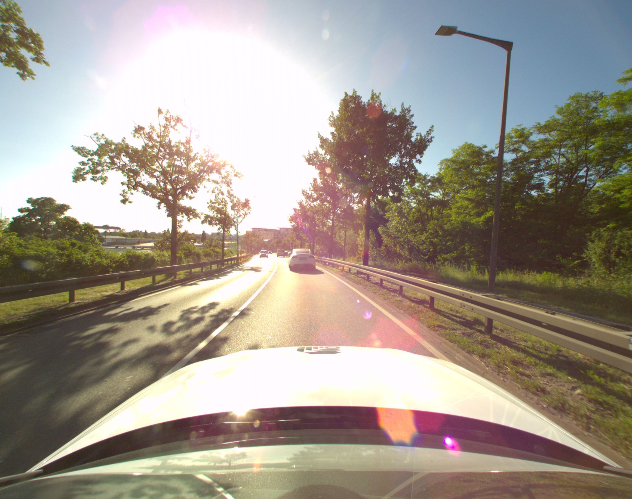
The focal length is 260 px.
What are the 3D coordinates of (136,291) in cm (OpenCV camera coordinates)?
(-610, 142, 896)

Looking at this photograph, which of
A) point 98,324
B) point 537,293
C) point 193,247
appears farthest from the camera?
point 193,247

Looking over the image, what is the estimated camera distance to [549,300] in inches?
312

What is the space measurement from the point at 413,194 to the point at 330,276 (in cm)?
2436

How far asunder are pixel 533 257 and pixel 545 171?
8.37 meters

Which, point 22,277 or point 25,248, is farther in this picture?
point 25,248

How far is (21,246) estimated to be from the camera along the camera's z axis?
34.6 ft

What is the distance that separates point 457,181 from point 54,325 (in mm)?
26546

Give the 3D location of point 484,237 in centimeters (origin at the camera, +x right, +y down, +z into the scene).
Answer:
(1169, -81, 1842)

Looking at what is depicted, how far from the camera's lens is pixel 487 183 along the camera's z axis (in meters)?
25.0

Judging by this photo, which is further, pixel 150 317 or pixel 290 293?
pixel 290 293

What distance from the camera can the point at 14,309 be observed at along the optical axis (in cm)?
623

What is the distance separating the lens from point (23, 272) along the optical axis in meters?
9.54

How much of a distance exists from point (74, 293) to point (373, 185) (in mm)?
12848

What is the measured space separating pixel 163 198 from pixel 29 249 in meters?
5.38

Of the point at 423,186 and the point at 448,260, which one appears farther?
the point at 423,186

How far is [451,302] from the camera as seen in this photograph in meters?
4.88

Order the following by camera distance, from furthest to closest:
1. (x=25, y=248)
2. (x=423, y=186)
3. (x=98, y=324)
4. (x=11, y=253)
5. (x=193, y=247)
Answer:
1. (x=423, y=186)
2. (x=193, y=247)
3. (x=25, y=248)
4. (x=11, y=253)
5. (x=98, y=324)

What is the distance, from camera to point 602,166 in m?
16.6

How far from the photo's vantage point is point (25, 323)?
17.2ft

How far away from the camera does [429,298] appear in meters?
6.42

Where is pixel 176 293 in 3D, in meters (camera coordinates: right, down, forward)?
(-5.06, 1.56, 9.54)

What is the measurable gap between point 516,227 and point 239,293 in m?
18.6
